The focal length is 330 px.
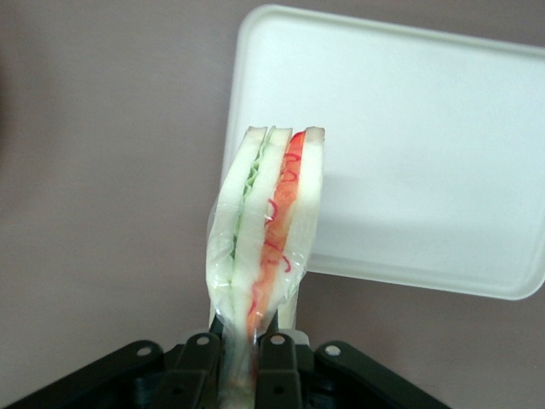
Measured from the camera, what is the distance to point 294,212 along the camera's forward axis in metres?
0.157

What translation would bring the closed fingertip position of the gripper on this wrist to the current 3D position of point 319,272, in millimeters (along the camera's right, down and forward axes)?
(64, 20, 217)

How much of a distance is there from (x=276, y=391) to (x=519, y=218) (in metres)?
0.394

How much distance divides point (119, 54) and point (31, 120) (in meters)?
0.122

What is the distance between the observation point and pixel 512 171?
35.6cm

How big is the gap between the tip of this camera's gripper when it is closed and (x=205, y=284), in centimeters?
23.9

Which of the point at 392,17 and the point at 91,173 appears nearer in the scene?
the point at 392,17

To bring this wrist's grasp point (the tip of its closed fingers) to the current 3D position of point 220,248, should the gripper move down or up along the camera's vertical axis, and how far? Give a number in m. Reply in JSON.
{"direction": "up", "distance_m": 0.035}

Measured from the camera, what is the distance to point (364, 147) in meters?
0.352

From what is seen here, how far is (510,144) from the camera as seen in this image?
13.81 inches

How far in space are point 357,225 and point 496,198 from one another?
6.11 inches

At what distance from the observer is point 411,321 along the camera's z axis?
0.395m

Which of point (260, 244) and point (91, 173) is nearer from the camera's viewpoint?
point (260, 244)

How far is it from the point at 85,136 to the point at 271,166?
27.7 cm

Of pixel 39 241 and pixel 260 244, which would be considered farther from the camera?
pixel 39 241

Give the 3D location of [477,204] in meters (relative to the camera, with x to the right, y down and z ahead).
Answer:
(0.225, -0.005, 0.364)

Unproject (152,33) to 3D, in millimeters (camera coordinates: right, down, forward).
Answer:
(-126, -179, 335)

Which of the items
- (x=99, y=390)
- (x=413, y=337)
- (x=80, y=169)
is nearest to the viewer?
(x=99, y=390)

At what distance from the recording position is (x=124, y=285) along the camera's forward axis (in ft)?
1.281

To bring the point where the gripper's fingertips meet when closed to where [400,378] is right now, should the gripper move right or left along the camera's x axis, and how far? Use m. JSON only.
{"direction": "right", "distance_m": 0.049}

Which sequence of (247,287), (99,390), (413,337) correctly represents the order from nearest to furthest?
(99,390)
(247,287)
(413,337)

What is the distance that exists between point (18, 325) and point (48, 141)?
23.1 centimetres

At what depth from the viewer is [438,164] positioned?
1.166 feet

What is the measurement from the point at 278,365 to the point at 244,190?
0.292 feet

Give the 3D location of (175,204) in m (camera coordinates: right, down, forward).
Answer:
(-0.111, -0.004, 0.370)

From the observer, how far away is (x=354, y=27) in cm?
32.9

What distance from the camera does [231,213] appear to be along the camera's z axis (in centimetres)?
15.8
